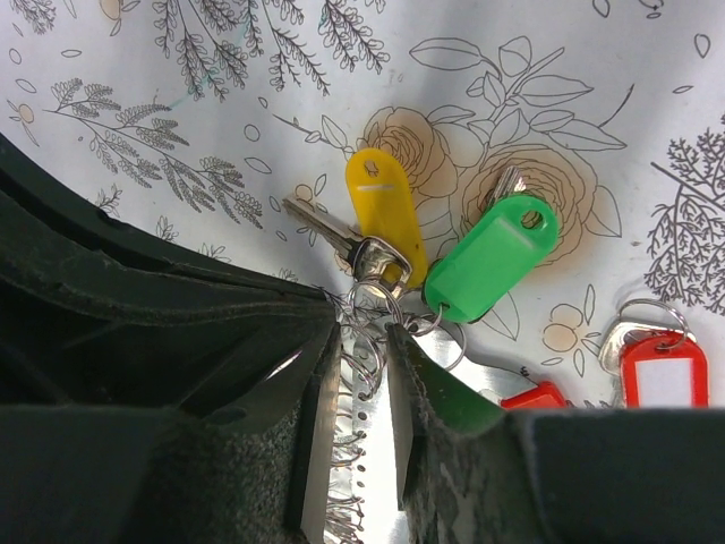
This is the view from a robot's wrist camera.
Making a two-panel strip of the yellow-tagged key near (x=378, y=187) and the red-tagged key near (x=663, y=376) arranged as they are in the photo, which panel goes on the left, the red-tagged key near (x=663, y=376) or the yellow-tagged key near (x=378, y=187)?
The yellow-tagged key
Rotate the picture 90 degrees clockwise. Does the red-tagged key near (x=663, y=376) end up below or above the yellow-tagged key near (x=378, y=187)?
Below
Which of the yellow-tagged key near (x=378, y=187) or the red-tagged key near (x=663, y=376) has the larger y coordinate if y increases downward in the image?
The red-tagged key
